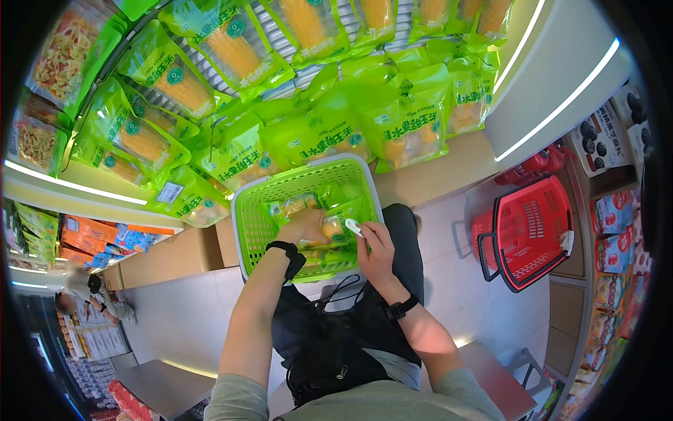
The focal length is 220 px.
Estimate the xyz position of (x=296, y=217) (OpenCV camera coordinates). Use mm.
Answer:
(-87, 36, 540)

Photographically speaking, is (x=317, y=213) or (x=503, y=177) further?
(x=503, y=177)

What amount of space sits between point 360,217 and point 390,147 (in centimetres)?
20.3

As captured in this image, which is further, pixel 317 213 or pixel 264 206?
pixel 264 206

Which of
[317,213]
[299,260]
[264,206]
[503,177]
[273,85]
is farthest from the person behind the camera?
[503,177]

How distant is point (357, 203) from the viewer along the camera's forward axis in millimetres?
602

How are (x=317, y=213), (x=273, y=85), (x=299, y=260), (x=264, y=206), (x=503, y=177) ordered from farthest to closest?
(x=503, y=177) → (x=264, y=206) → (x=317, y=213) → (x=299, y=260) → (x=273, y=85)

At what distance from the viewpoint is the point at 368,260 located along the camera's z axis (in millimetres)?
405

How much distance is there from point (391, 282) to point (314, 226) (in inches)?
9.44

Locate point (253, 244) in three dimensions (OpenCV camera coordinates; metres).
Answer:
(-0.226, 0.122, 0.590)

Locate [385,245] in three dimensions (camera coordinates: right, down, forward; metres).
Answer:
(0.104, 0.081, 0.398)

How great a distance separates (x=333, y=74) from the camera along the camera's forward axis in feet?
1.447

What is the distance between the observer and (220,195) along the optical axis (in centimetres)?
58.9

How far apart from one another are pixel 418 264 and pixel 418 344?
0.221 meters

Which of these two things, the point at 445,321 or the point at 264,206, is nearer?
the point at 264,206

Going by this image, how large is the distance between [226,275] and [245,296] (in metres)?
1.105

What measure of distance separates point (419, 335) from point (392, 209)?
1.110 ft

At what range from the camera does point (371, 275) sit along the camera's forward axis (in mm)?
407

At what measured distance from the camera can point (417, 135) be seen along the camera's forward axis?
0.468 m

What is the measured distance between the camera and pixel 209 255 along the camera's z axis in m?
0.815

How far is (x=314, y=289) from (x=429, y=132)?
2.956ft

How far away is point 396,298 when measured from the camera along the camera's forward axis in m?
0.398

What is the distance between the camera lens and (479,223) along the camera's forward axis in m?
0.844
